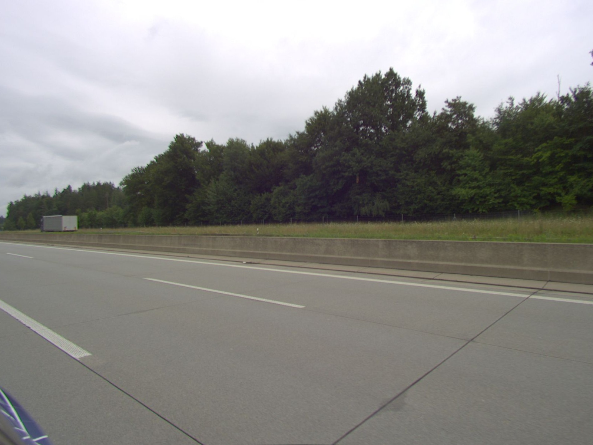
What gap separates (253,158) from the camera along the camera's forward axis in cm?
7331

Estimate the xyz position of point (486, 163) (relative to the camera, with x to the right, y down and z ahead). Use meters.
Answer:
(22.93, -6.94, 44.17)

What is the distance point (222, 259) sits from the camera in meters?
16.9

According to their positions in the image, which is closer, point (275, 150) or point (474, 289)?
point (474, 289)

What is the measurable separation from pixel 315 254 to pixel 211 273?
4.01 m

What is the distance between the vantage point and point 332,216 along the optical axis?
198ft

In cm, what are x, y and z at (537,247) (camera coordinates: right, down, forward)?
(603, 62, 915)

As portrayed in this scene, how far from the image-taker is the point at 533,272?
30.0 feet

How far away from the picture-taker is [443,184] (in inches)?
1858

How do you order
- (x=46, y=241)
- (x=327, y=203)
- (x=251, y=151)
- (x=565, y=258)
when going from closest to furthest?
(x=565, y=258)
(x=46, y=241)
(x=327, y=203)
(x=251, y=151)

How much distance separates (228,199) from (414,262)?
2533 inches

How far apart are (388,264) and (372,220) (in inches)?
1829

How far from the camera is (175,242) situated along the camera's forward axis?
20874mm

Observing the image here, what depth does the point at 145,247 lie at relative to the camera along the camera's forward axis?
23.3 meters

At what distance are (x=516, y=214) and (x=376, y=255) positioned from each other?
39.6 meters

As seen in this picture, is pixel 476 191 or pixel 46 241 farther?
pixel 476 191

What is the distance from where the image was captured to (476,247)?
398 inches

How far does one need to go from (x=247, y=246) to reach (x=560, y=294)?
12.0 metres

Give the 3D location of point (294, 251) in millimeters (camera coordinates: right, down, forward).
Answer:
(-79, 1135, 14628)

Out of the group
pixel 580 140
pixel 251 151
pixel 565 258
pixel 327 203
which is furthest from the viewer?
pixel 251 151

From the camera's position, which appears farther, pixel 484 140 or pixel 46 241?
pixel 484 140

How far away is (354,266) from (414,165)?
133 feet

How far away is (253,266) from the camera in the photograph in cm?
1367
